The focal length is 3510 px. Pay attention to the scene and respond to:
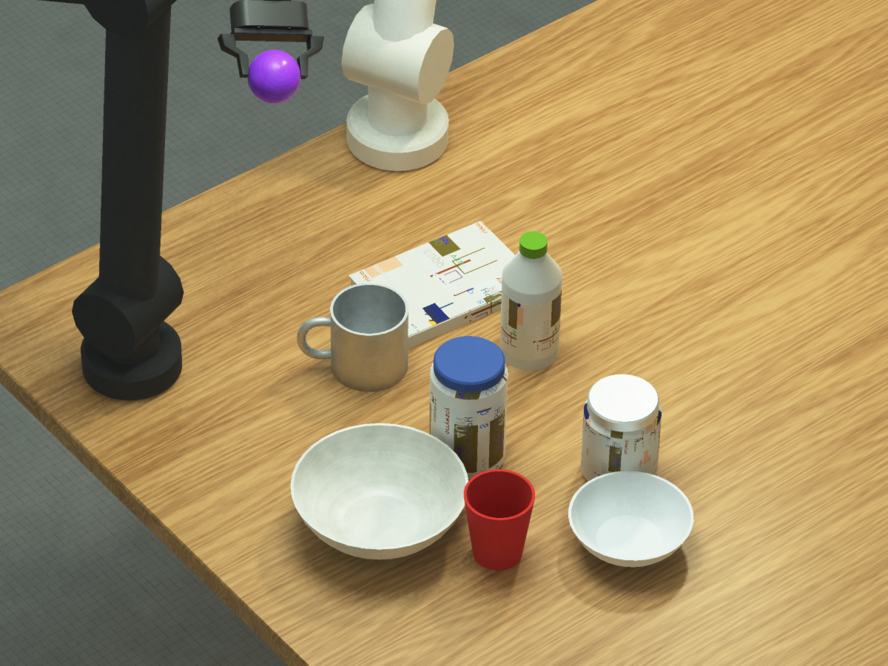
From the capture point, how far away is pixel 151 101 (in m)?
3.51

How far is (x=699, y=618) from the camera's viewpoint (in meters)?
3.55

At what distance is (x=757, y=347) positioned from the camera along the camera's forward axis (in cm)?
385.1

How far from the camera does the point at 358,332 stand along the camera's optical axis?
3739mm

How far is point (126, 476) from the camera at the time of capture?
369.2 cm

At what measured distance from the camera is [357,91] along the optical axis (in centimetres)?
521.8

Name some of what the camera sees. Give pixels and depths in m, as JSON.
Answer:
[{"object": "jar", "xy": [621, 427], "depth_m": 3.613}, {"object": "bowl", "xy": [379, 490], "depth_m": 3.674}]

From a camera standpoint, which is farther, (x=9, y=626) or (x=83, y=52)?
(x=83, y=52)

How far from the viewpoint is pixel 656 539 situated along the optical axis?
3628mm

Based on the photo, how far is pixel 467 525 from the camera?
364.5 cm

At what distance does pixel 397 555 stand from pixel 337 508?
0.399 feet

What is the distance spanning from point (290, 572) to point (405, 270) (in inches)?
18.25

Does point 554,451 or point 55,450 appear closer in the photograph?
point 554,451

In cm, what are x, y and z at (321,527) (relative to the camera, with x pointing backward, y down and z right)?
(-361.6, 20.1, -12.6)

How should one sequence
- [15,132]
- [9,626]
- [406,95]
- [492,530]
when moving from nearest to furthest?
1. [492,530]
2. [406,95]
3. [9,626]
4. [15,132]

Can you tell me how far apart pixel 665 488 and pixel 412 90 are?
24.22 inches

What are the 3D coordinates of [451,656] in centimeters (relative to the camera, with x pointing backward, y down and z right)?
(-351.0, 32.3, 0.8)

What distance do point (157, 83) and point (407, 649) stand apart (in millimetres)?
619
